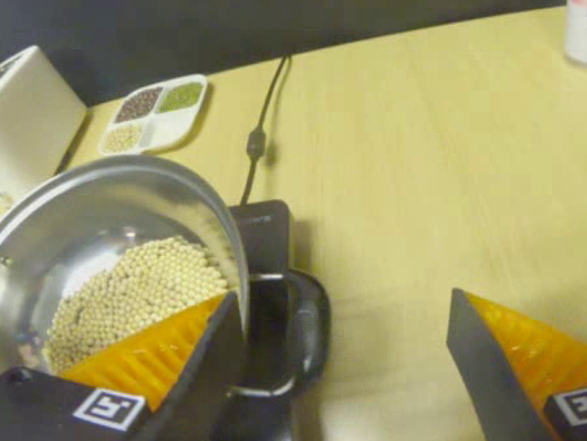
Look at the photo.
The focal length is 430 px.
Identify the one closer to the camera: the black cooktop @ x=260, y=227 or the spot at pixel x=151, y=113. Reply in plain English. Between the black cooktop @ x=260, y=227 and the spot at pixel x=151, y=113, the one closer to the camera is the black cooktop @ x=260, y=227.
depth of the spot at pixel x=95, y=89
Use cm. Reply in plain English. The distance from the camera to the spot at pixel x=95, y=89 is 56.9 centimetres.
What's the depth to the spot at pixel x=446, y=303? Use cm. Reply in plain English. The depth of the spot at pixel x=446, y=303 is 27.8 centimetres.
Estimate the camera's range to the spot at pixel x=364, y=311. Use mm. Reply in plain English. The estimated depth of the spot at pixel x=364, y=311 from the camera is 296 millimetres.
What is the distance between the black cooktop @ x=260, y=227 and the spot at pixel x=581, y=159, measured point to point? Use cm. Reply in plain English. The actual distance between the black cooktop @ x=260, y=227 and the spot at pixel x=581, y=159 is close to 28.5 centimetres.
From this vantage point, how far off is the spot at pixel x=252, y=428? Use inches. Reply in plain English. The distance between the lens and the spot at pixel x=252, y=428 is 8.3 inches.
